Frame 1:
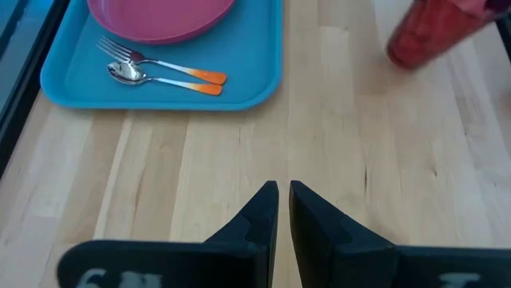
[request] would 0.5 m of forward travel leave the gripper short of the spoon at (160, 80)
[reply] Nope
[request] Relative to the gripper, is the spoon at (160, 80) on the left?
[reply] Yep
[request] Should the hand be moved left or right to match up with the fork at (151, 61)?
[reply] Left
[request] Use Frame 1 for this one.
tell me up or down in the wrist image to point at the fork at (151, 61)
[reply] Up
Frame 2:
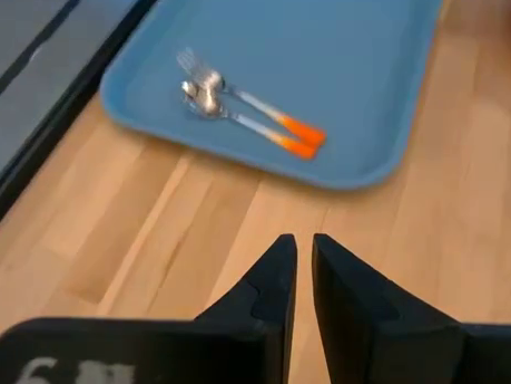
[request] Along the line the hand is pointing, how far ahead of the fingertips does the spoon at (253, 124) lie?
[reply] About 0.311 m
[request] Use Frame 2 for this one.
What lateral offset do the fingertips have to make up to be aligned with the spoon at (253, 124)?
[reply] Left 0.028 m
